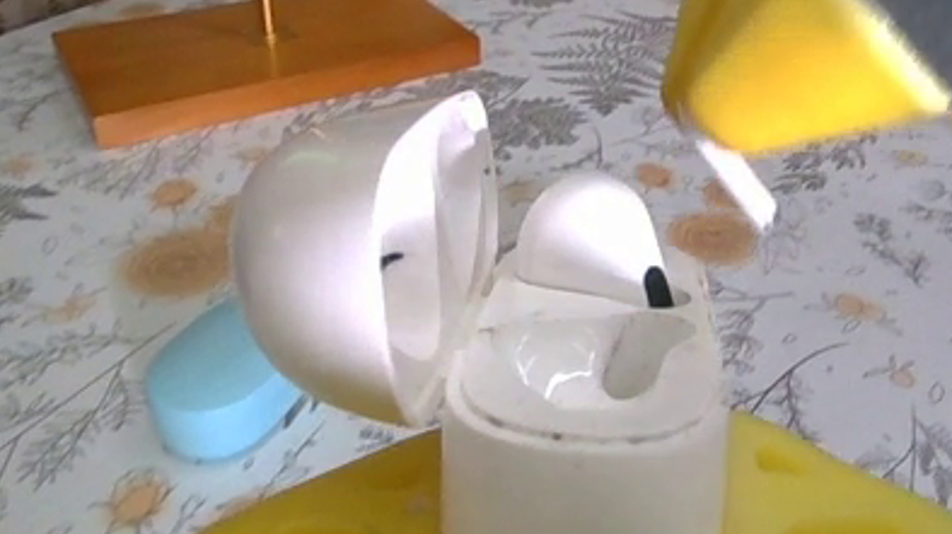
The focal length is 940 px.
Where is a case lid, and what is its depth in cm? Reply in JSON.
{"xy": [363, 225], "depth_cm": 6.3}
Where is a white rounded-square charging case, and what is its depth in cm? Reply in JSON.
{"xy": [573, 395], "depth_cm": 6.5}
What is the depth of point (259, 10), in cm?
53.0
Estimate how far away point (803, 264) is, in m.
0.396
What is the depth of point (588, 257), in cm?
7.8
